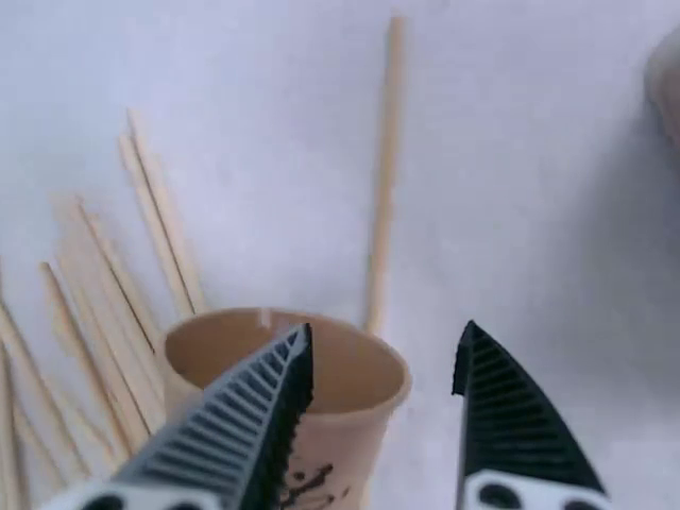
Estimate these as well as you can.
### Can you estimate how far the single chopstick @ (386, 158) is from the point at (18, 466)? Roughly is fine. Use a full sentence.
Taking depth into account, the point at (18, 466) and the single chopstick @ (386, 158) are 235mm apart.

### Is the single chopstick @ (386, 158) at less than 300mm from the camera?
Yes.

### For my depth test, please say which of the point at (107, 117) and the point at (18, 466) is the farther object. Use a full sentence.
Between the point at (18, 466) and the point at (107, 117), the one that lies farther from the camera is the point at (18, 466).

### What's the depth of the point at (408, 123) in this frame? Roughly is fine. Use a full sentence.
Measured from the camera, the point at (408, 123) is 178mm away.

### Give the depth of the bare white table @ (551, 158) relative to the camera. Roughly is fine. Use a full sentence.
The distance from the camera to the bare white table @ (551, 158) is 171mm.

